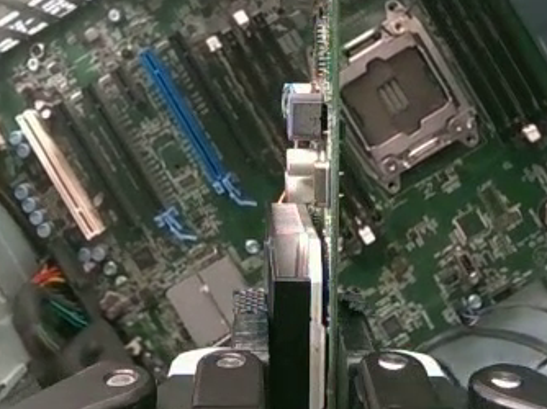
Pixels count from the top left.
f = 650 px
In this image, is the cpu socket at pixel [406, 103] narrower than 3 centimetres? Answer yes or no.
Answer:
no
For the log: distance between the motherboard at pixel [133, 121] and the cpu socket at pixel [406, 103] in centimeters? Tell me briefly.
Answer:
Best guess: 16.7 centimetres.
